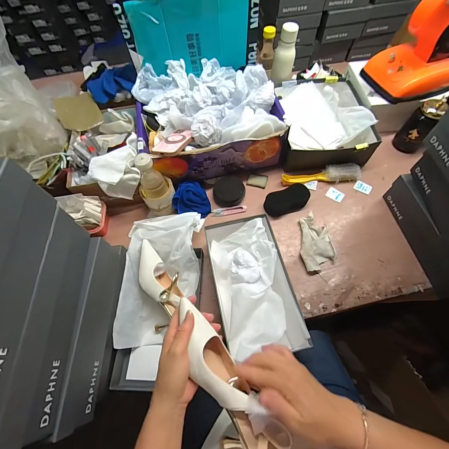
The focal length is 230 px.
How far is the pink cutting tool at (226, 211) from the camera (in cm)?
67.5
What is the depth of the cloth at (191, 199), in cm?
66.4
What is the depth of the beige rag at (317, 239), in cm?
60.8
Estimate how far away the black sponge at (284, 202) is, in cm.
65.5
